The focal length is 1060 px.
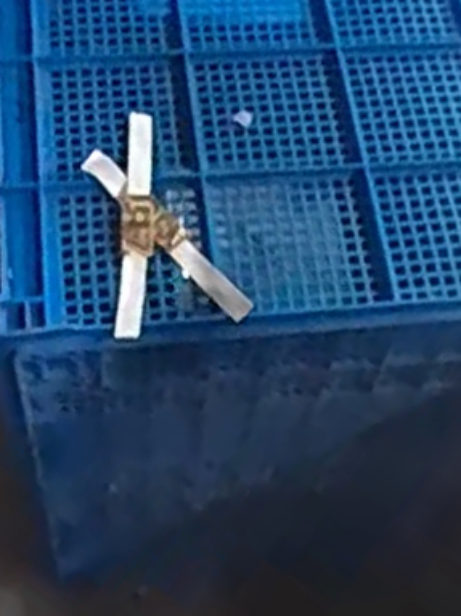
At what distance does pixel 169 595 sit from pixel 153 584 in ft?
0.099

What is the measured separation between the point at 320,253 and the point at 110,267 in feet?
0.622

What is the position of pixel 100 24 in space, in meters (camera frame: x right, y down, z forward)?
(-0.132, -0.287, 1.070)

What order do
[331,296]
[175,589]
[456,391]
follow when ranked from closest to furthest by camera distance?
[331,296], [456,391], [175,589]

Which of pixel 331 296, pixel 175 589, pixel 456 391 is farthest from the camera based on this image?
pixel 175 589

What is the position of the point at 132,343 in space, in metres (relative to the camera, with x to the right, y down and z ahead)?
(-0.083, 0.030, 0.905)

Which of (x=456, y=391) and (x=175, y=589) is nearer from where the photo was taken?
(x=456, y=391)

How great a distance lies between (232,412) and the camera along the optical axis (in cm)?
107.1

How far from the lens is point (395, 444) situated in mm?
1370

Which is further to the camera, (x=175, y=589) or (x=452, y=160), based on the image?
(x=175, y=589)

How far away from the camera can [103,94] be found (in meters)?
1.034

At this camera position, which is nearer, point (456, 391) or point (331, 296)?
point (331, 296)

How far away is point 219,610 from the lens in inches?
56.68

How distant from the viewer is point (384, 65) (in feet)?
3.521

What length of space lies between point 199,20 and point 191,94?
0.097 m

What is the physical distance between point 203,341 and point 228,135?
0.213 metres

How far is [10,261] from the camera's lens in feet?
3.070

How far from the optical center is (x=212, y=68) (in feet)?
3.442

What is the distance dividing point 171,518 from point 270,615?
220mm

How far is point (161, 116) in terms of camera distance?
1.024 metres

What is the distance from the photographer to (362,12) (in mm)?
1104

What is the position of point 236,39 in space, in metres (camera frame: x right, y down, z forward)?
(0.007, -0.273, 1.072)

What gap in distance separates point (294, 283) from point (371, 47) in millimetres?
297
